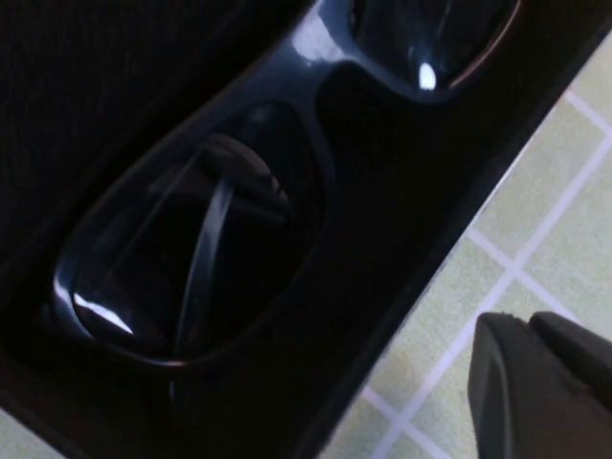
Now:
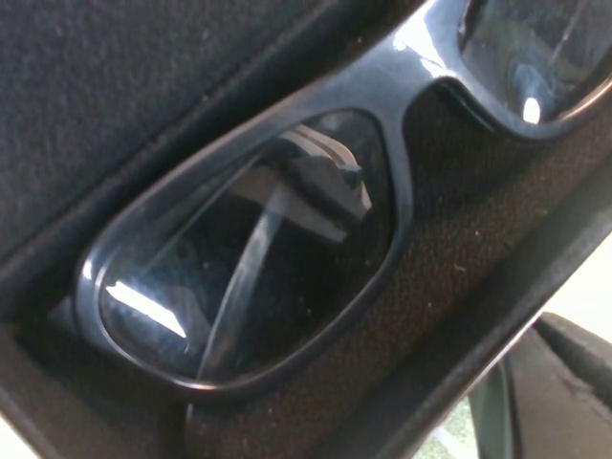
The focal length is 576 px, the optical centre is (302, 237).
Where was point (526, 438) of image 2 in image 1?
on the gripper
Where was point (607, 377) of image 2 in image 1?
on the gripper
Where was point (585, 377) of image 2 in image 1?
on the gripper
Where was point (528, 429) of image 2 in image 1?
on the gripper
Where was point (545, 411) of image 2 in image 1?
on the gripper
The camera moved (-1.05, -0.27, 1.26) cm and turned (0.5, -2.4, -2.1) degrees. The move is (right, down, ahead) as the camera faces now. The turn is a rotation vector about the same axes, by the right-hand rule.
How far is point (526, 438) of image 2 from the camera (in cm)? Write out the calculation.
Same point in image 1: it moves with the camera, so can't triangulate
Depth ≈ 7.2 cm
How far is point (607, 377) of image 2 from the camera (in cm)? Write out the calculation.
Same point in image 1: it moves with the camera, so can't triangulate
Depth ≈ 8.7 cm
